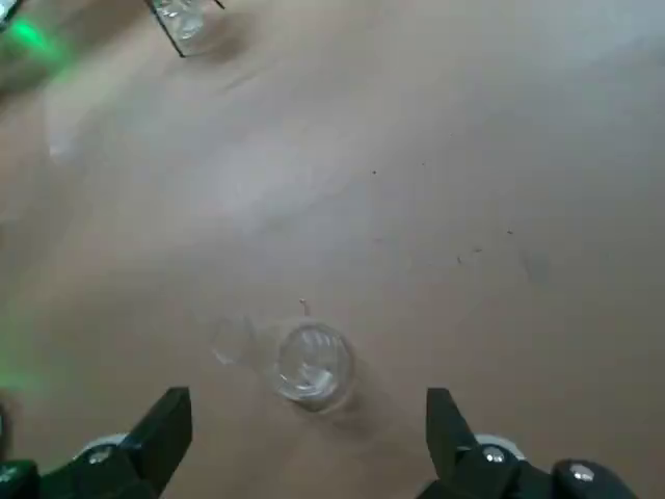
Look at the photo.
[INFO] the small conical flask near (314, 366) distance (gripper tips): 25.3 cm.
